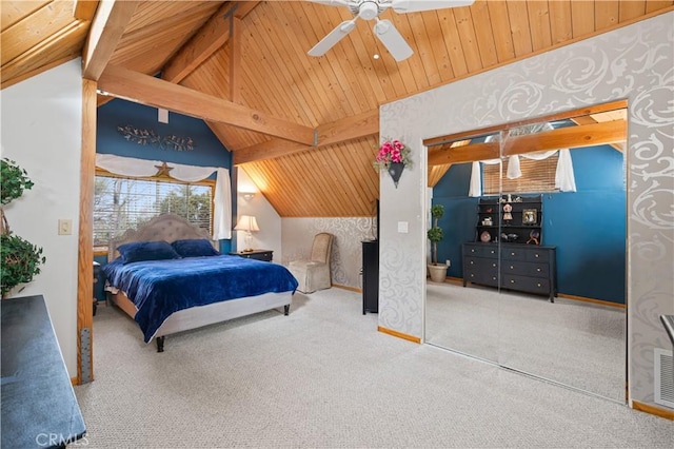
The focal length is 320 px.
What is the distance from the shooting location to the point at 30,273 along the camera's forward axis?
178 centimetres

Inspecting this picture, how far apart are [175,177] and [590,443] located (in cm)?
588

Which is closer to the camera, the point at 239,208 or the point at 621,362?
the point at 621,362

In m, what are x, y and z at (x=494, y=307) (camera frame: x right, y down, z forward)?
(1.65, 0.87, 3.32)

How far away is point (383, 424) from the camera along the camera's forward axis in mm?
1956

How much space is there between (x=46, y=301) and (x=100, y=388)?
0.74 m

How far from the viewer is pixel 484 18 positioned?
8.45 feet

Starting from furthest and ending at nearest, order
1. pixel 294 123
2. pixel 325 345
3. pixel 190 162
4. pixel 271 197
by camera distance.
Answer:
1. pixel 271 197
2. pixel 190 162
3. pixel 294 123
4. pixel 325 345

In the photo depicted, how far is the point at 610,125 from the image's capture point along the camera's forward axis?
2.37m

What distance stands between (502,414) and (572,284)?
1.63 m

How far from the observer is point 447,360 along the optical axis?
2.85m

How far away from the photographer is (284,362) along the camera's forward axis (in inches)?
110

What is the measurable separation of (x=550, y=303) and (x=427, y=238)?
1.37 metres

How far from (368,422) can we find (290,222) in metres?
5.24

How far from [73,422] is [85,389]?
212 cm

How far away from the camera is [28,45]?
1.80 metres

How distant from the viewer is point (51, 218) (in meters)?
2.27

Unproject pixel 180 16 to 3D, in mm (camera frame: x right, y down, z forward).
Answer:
(-1530, -2035, 3094)

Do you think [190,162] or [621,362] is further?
[190,162]

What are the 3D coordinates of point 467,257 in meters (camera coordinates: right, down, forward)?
(1.42, 0.36, 3.45)

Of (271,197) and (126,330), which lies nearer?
(126,330)

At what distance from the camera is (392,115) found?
3.49 metres

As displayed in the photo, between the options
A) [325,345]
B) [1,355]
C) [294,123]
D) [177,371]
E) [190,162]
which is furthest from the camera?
[190,162]
